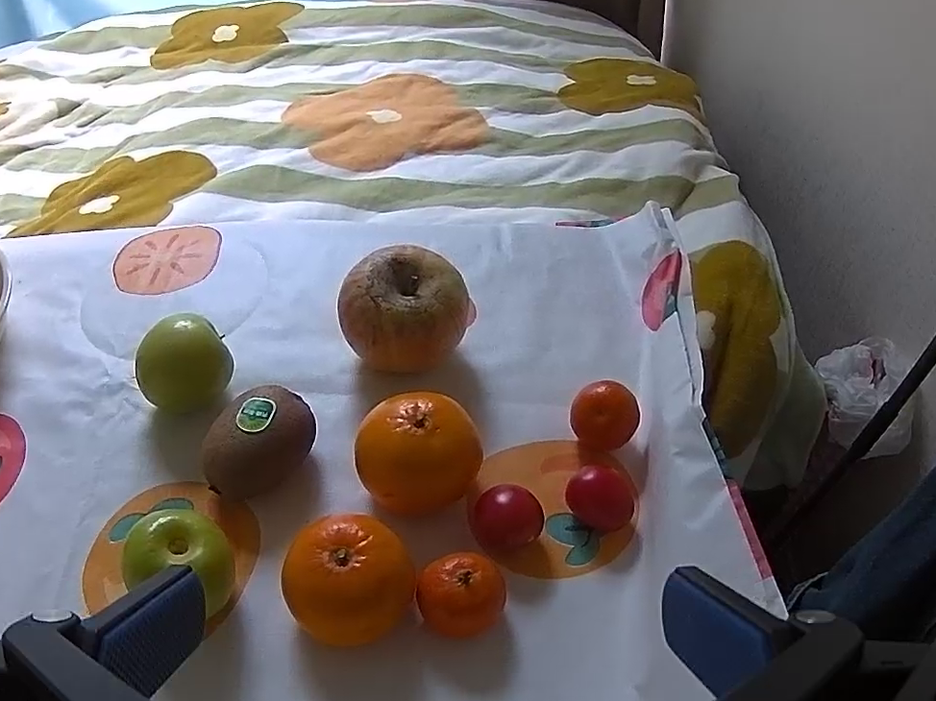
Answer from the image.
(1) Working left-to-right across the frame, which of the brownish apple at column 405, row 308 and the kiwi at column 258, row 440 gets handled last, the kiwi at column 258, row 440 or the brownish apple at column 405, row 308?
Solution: The brownish apple
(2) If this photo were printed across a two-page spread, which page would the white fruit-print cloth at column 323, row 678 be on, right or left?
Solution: Left
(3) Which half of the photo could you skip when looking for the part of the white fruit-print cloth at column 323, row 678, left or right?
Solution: Right
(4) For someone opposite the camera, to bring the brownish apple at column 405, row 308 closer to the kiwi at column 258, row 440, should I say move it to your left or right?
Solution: Right
